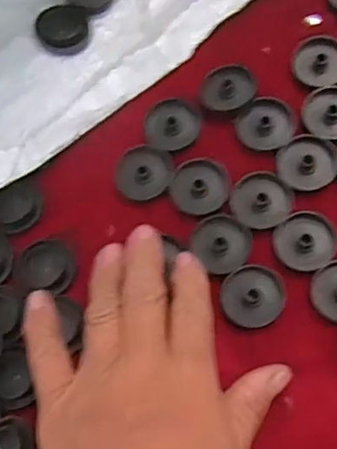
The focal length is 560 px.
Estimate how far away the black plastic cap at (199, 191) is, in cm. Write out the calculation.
Opposite edges: (168, 187), (229, 187)
Physical size ≈ 3.4 cm
Size in the image = 229 - 168 = 61 px
Distance from the camera = focal length · physical size / size in the image = 560 · 3.4 / 61 = 31.2 cm
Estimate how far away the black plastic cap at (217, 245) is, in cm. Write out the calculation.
Opposite edges: (189, 245), (252, 245)
Physical size ≈ 3.4 cm
Size in the image = 252 - 189 = 63 px
Distance from the camera = focal length · physical size / size in the image = 560 · 3.4 / 63 = 30.2 cm
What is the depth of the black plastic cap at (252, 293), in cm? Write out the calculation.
Opposite edges: (219, 297), (285, 297)
Physical size ≈ 3.5 cm
Size in the image = 285 - 219 = 66 px
Distance from the camera = focal length · physical size / size in the image = 560 · 3.5 / 66 = 29.7 cm
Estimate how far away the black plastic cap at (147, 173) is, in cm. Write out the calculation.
Opposite edges: (115, 171), (173, 171)
Physical size ≈ 3.3 cm
Size in the image = 173 - 115 = 58 px
Distance from the camera = focal length · physical size / size in the image = 560 · 3.3 / 58 = 31.9 cm
